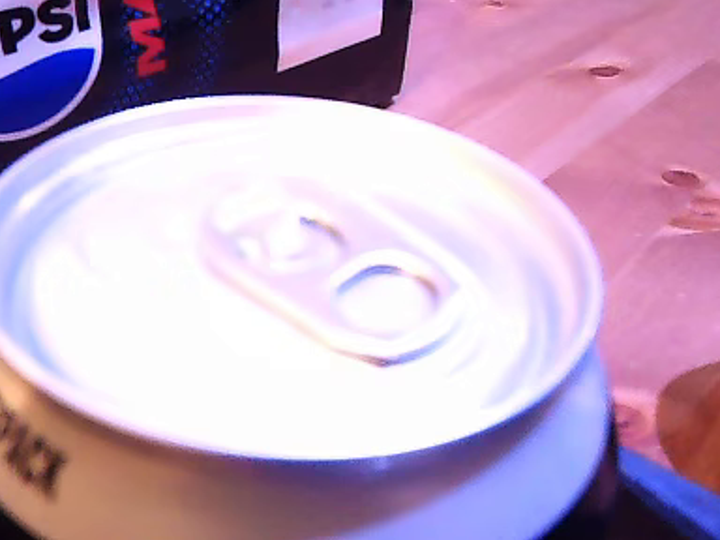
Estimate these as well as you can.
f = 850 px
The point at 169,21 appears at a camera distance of 253 mm.
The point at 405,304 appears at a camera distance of 93 mm.
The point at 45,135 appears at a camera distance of 231 mm.
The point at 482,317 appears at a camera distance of 94 mm.
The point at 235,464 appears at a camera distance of 72 mm.
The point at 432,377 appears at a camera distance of 85 mm.
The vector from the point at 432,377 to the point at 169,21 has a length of 200 mm.
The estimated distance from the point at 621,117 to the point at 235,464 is 347 mm.
